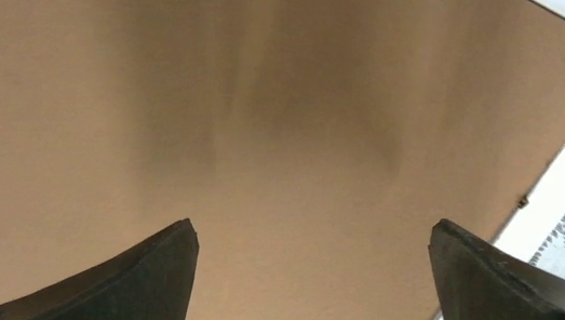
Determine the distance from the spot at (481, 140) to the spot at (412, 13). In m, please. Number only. 0.053
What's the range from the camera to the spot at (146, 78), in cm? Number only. 17.0
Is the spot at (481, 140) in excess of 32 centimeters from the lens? No.
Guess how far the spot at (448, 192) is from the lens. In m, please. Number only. 0.176
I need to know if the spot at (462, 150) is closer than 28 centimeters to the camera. Yes.
